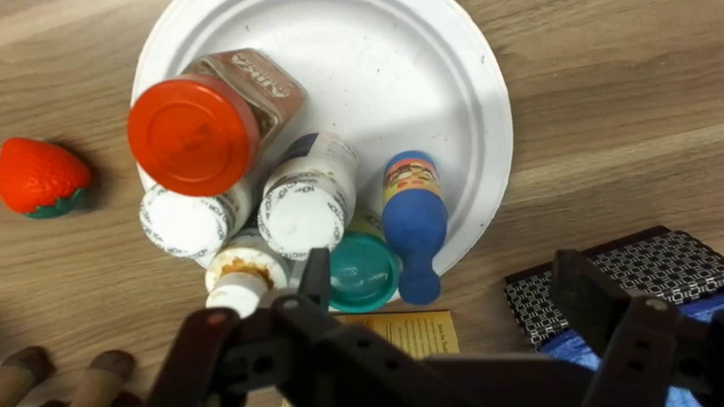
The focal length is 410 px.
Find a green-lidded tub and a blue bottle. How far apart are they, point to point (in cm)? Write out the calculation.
Green-lidded tub: at (362, 272), depth ≈ 23.0 cm
Blue bottle: at (415, 225), depth ≈ 18.6 cm
Gap across the image ≈ 3.7 cm
Depth gap = 23.0 − 18.6 = 4.4 cm
Straight-line distance = √(gap across the image² + depth gap²) = √(3.7² + 4.4²) = 5.7 cm
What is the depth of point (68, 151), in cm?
25.0
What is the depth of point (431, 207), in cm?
19.3
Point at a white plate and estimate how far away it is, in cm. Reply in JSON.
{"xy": [396, 79], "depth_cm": 23.8}
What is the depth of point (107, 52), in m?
0.239
